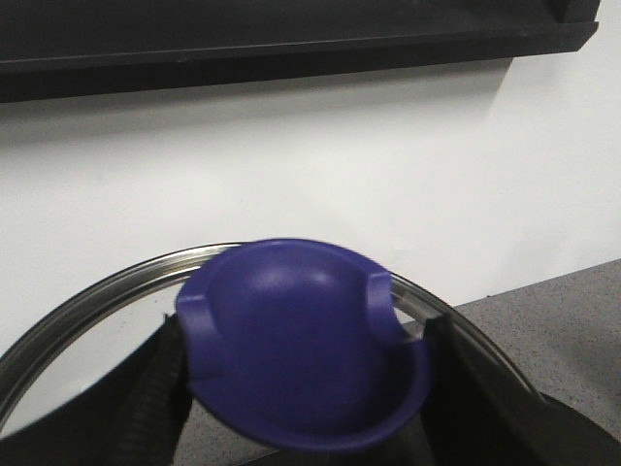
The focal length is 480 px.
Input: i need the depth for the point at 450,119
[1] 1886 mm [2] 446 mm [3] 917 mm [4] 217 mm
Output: 2
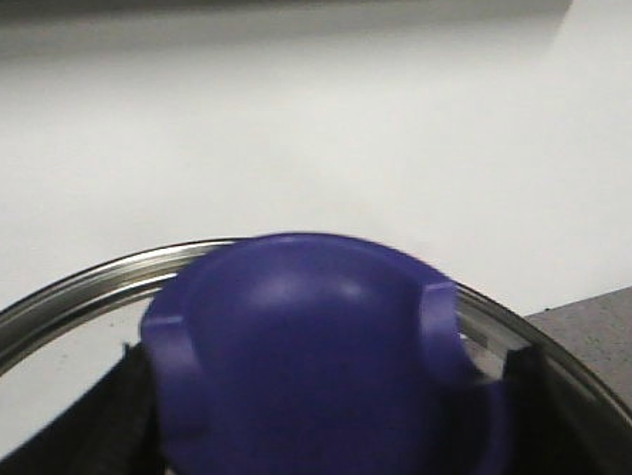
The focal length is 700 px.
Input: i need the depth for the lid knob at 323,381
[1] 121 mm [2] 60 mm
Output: 1
